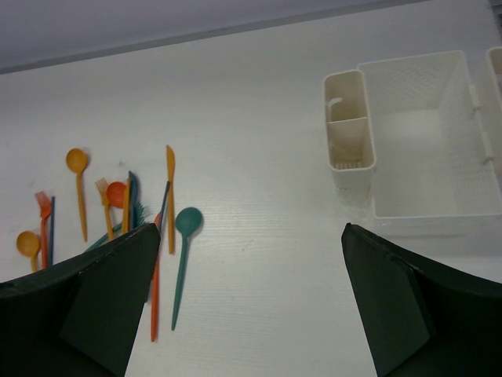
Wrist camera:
forward end effector travel left to the teal handle seen at (182, 270) (centimeters) = 12.0
the teal handle seen at (182, 270) offset from gripper (L/R) (centimeters) = 9.6 left
side offset from the fingertips to the teal spoon seen at (189, 219) (centimeters) = 9.0 left
